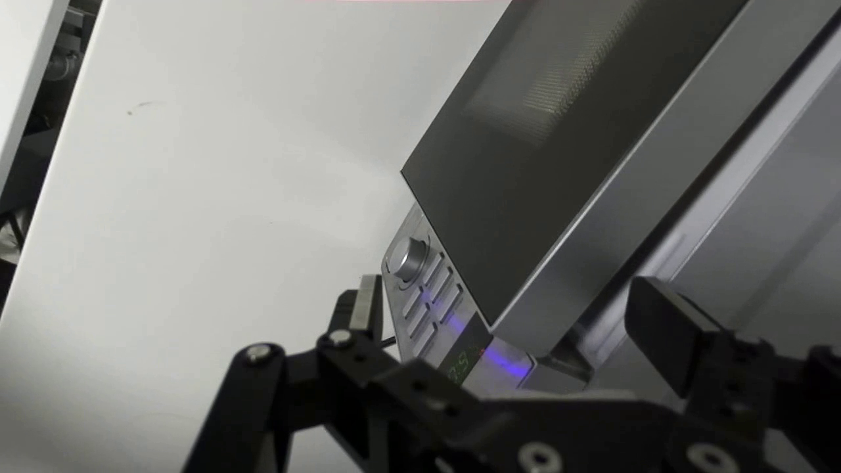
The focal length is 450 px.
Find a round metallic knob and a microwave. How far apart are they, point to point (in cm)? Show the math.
Round metallic knob: at (407, 255), depth ≈ 31.7 cm
Microwave: at (614, 94), depth ≈ 17.4 cm
Offset across the image ≈ 10.7 cm
Depth offset = 31.7 − 17.4 = 14.3 cm
Straight-line distance = √(offset across the image² + depth offset²) = √(10.7² + 14.3²) = 17.9 cm
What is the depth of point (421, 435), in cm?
8.1
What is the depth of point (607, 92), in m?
0.177
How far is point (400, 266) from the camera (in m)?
0.318
